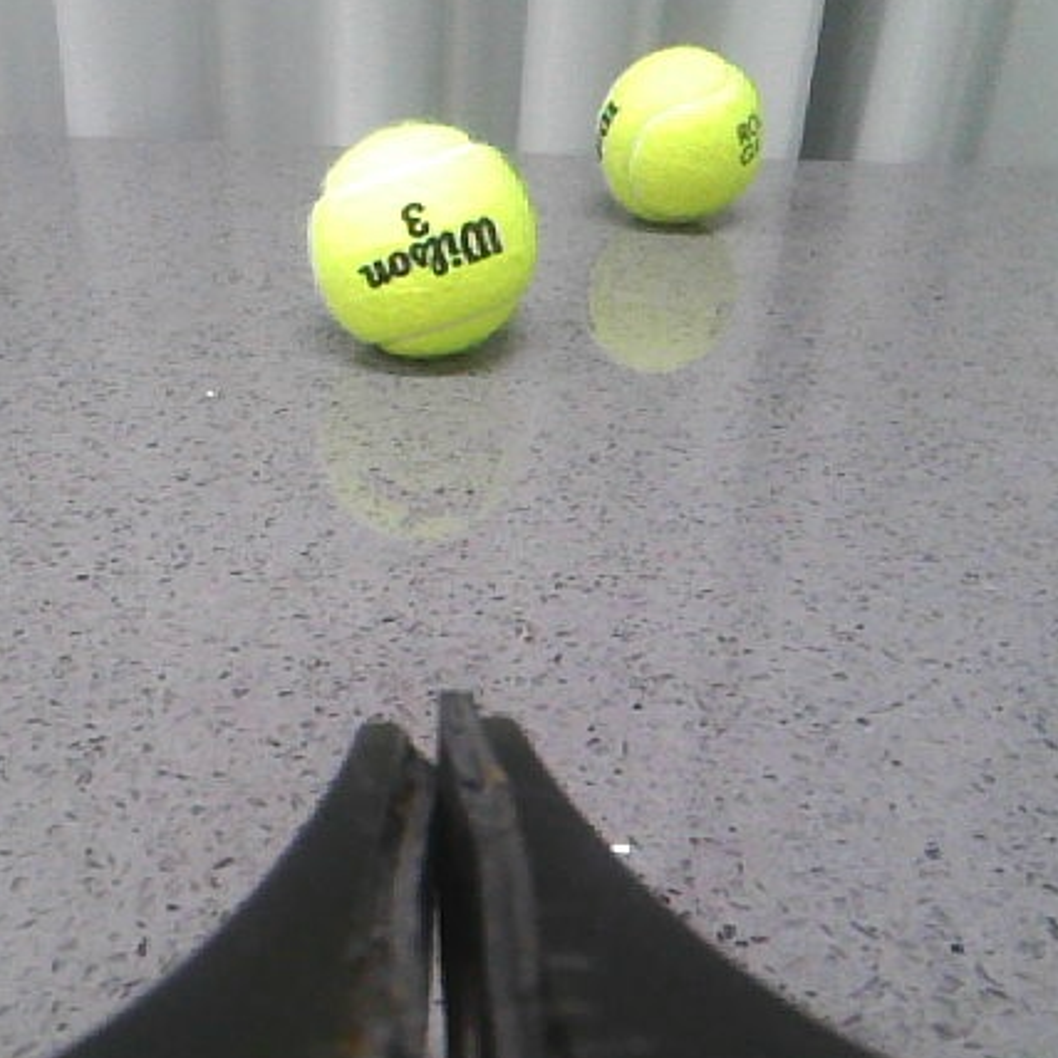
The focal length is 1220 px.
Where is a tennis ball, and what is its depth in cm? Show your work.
Position in the image: (419, 226)
Opposite edges: (379, 344), (467, 134)
Size in the image = sqrt((467 - 379)^2 + (344 - 134)^2) = 228 px
Physical size ≈ 6.3 cm
Depth = focal length * physical size / size in the image = 1220 * 6.3 / 228 = 33.7 cm
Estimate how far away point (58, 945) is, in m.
0.175
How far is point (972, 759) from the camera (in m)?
0.215
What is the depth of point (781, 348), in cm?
38.4
